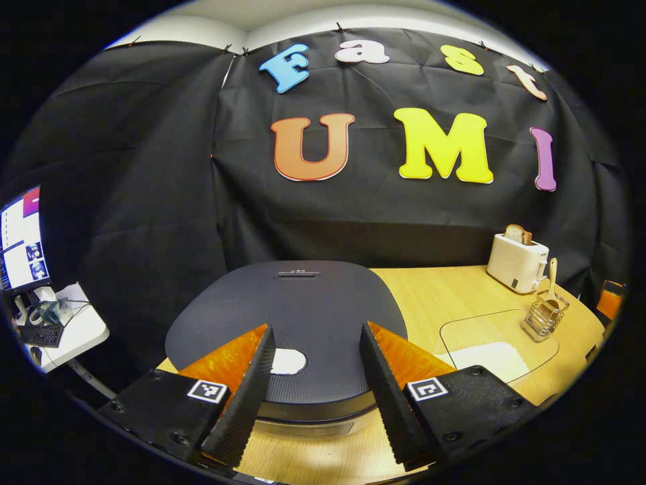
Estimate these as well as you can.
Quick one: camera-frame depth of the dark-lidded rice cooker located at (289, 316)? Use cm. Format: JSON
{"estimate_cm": 16.1}

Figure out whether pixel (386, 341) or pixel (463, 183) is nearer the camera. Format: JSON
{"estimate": "pixel (386, 341)"}

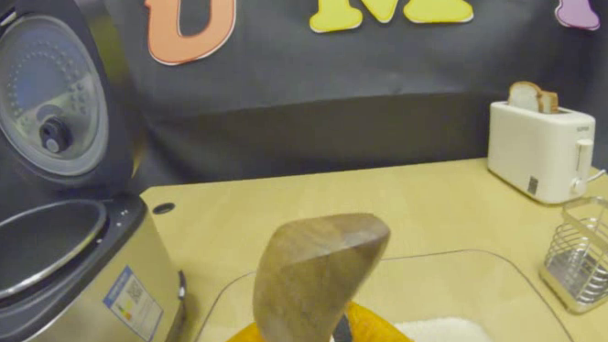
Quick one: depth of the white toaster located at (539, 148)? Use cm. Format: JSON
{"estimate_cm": 38.4}

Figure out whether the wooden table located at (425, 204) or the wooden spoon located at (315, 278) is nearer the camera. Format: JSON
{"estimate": "wooden spoon"}

